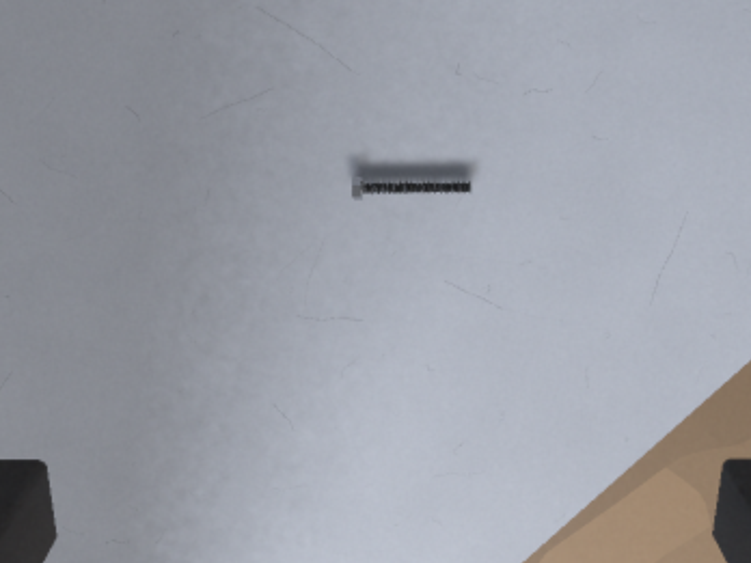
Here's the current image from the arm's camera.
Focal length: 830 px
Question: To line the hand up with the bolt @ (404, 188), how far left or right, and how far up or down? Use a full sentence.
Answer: The end effector points straight at the bolt @ (404, 188) after shifting 0.4 cm right and 1.5 cm up.

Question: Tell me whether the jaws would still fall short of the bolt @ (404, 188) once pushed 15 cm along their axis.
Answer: No

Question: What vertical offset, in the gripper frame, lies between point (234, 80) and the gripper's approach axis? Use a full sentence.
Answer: In the gripper frame, point (234, 80)'s up/down displacement from the approach line is 3.8 cm up.

